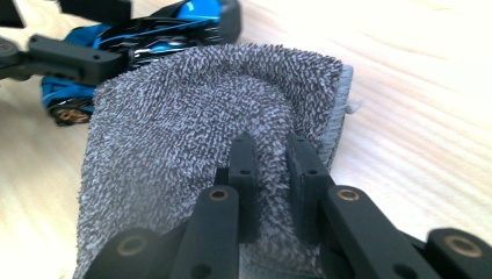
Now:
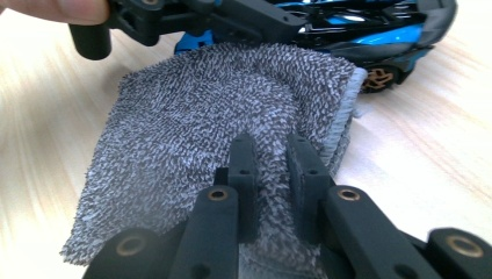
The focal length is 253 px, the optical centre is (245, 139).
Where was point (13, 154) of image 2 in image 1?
out of view
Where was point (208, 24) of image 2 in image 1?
moved
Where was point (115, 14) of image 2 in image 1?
moved
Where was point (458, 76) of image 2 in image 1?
hidden
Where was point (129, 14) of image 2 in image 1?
moved
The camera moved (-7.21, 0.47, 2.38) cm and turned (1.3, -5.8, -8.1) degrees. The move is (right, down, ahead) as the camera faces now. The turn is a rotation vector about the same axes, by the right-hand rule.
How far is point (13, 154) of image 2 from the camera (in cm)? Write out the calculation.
In image 1: out of view, so can't triangulate
Depth ≈ 19.1 cm
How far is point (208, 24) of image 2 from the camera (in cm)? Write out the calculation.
In image 1: it moved, so can't triangulate
Depth ≈ 11.2 cm
